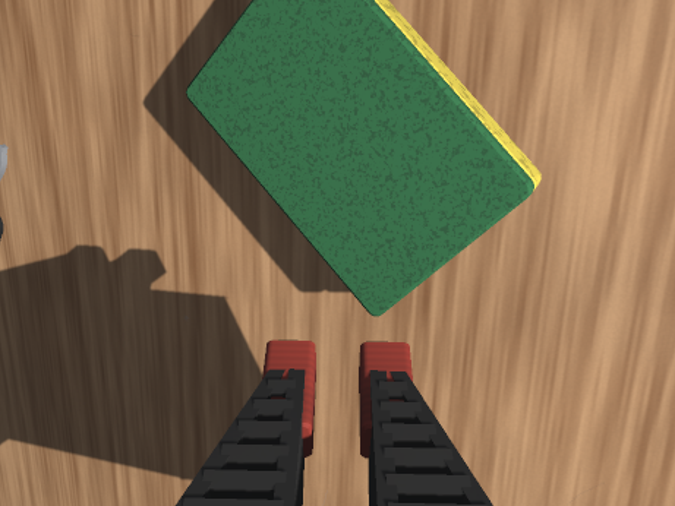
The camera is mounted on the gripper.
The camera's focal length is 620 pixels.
distance from the surface at (x=90, y=73) to the surface at (x=470, y=189) is roughly 14.6 cm
In this photo, of the sponge near (x=357, y=126) and the surface at (x=75, y=335), the one closer to the camera is the sponge near (x=357, y=126).
From the camera, the surface at (x=560, y=417) is more distant than the surface at (x=470, y=189) by 3.0 cm.
In this image, the depth of the surface at (x=223, y=127) is roughly 17.6 cm.
Going straight from the surface at (x=438, y=356) to the sponge near (x=357, y=126) covers 7.7 cm.
The real-world distance between the surface at (x=198, y=8) and the surface at (x=75, y=335) is approximately 14.1 cm.
The distance of the surface at (x=560, y=417) from the surface at (x=223, y=127) is about 13.0 cm.
